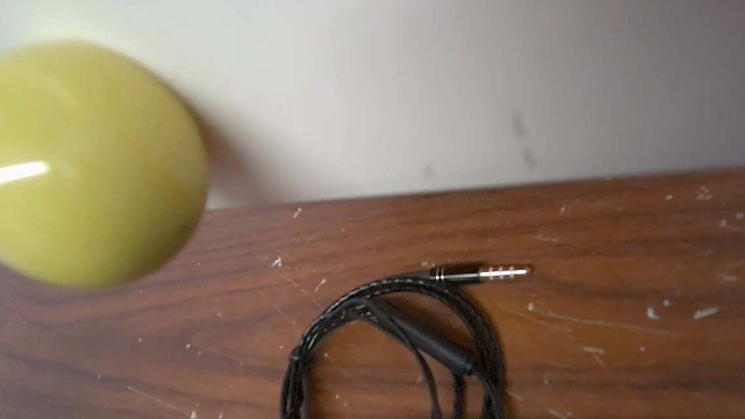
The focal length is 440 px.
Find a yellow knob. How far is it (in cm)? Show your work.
Position in the image: (70, 148)
Edge pixels: (36, 278), (111, 51)
Apparent size = sqrt((111 - 36)^2 + (278 - 51)^2) = 239 px
Physical size ≈ 2.9 cm
Depth = focal length * physical size / apparent size = 440 * 2.9 / 239 = 5.3 cm
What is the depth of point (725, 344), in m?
0.10
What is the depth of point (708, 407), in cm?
9.7
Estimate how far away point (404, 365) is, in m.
0.14
